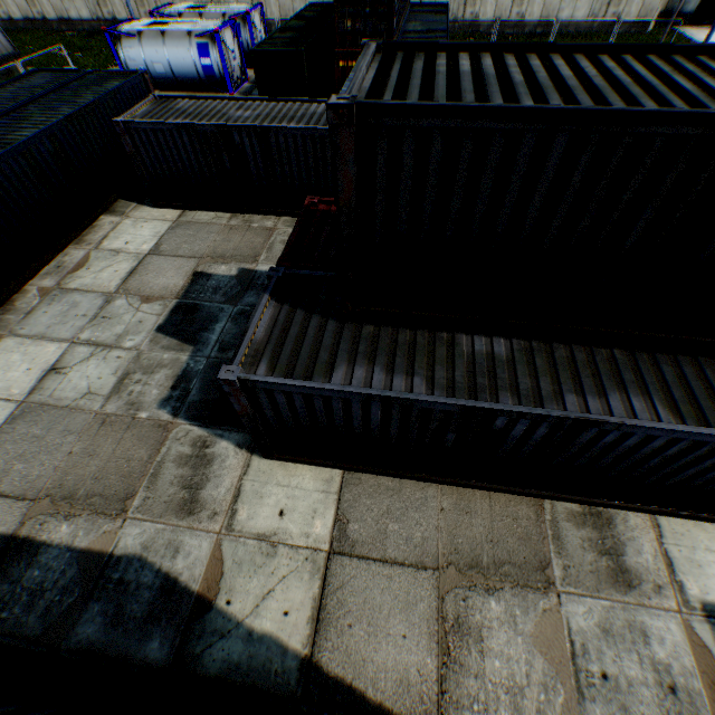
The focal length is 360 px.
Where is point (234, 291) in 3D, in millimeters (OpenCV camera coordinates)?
(-3763, -2026, 10898)

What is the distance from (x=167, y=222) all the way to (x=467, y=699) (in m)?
15.6

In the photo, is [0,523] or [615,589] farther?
[0,523]

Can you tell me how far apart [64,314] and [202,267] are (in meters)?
4.08

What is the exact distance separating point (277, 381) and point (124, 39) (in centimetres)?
2761

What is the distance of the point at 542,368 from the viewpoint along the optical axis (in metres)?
5.33

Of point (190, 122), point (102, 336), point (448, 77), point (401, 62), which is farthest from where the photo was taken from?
point (190, 122)

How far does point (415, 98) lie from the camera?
389 cm

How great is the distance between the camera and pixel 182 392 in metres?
8.66

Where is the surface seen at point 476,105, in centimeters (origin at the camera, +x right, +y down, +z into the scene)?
(114, -241, 342)

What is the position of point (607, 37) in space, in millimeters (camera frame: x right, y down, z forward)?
(19589, -25111, 28047)

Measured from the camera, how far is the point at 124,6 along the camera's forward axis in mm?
32688

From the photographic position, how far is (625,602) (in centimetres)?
592

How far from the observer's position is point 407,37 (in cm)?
1820

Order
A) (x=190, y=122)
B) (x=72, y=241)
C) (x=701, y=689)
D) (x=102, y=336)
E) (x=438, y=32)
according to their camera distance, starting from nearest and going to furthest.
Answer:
(x=701, y=689) < (x=102, y=336) < (x=190, y=122) < (x=72, y=241) < (x=438, y=32)

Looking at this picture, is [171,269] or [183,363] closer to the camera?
[183,363]

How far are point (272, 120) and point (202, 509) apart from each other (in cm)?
1176

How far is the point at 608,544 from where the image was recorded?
21.2 ft

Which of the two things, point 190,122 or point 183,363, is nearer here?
point 183,363

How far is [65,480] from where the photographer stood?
24.2 feet

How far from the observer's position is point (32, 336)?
32.5 feet

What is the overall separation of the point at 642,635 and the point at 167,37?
1234 inches

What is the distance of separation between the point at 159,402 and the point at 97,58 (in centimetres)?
3471
